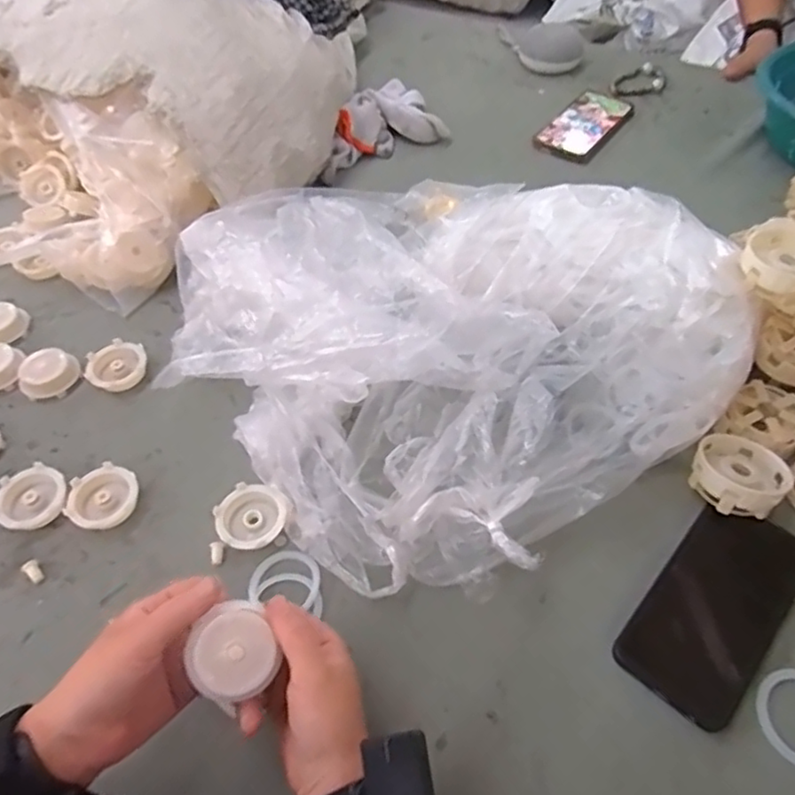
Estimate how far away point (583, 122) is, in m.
0.829
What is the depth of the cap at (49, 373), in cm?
58.2
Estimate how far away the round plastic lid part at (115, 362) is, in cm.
59.1
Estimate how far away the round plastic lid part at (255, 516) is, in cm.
48.8
